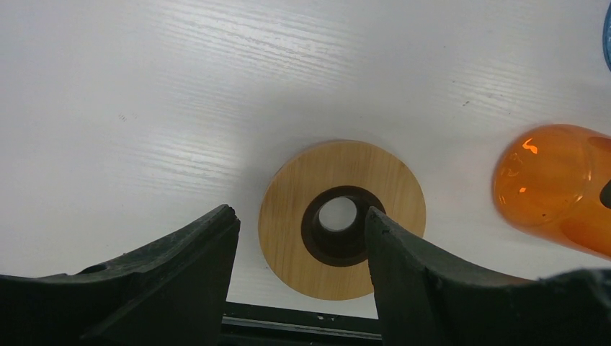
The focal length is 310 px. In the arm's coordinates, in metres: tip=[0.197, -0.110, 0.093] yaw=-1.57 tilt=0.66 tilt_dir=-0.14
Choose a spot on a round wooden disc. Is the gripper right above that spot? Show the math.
Round wooden disc: pixel (346, 162)
Spot straight below the gripper: (294, 180)
Offset right in the image ~ 0.035 m
Offset up in the image ~ 0.011 m
Image right, in the arm's axes = (cos(yaw), sin(yaw)) = (cos(-1.57), sin(-1.57)) = (0.001, -1.000)
Image up, in the arm's axes = (-sin(yaw), cos(yaw)) = (1.000, 0.001)
Move = offset right * image right + offset up * image up = 0.035 * (0.001, -1.000) + 0.011 * (1.000, 0.001) = (0.011, -0.035) m
Goal = tip + move = (0.197, -0.110) + (0.011, -0.035) = (0.208, -0.145) m
Length of the move = sqrt(0.011**2 + (-0.035)**2) = 0.037 m
Lined up (within 0.02 m)? 0.037 >= 0.02, so no
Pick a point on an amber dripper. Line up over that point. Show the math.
Amber dripper: pixel (552, 174)
Spot straight below the gripper: (294, 180)
Offset right in the image ~ 0.182 m
Offset up in the image ~ 0.001 m
Image right, in the arm's axes = (cos(yaw), sin(yaw)) = (cos(-1.57), sin(-1.57)) = (0.001, -1.000)
Image up, in the arm's axes = (-sin(yaw), cos(yaw)) = (1.000, 0.001)
Move = offset right * image right + offset up * image up = 0.182 * (0.001, -1.000) + 0.001 * (1.000, 0.001) = (0.001, -0.182) m
Goal = tip + move = (0.197, -0.110) + (0.001, -0.182) = (0.198, -0.292) m
Length of the move = sqrt(0.001**2 + (-0.182)**2) = 0.182 m
Lined up to begin with (within 0.02 m)? 0.182 >= 0.02, so no
